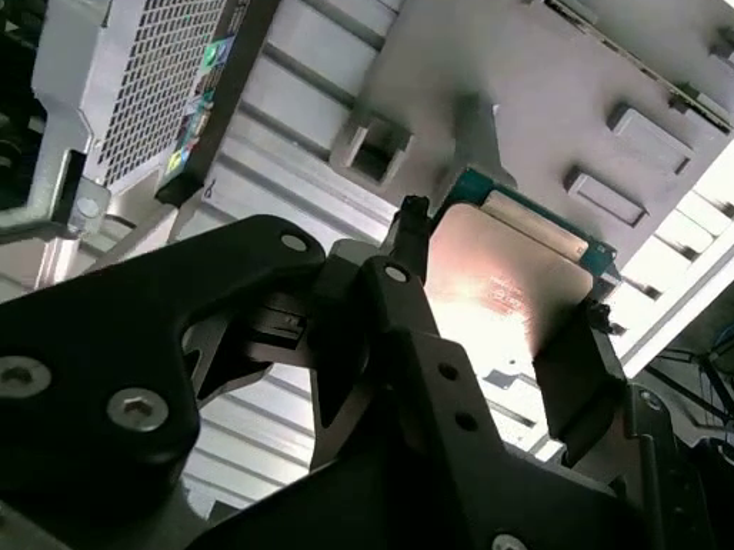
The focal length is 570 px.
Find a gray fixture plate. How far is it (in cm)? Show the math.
Pixel: (466, 36)
Edges: (382, 47), (728, 141)
Apparent span = sqrt((728 - 382)^2 + (141 - 47)^2) = 359 px
Real span: about 22.6 cm
Distance from the camera = focal length * real span / apparent span = 570 * 22.6 / 359 = 35.9 cm
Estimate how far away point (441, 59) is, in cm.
34.0
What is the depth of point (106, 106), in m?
0.21
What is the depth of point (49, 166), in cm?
22.6
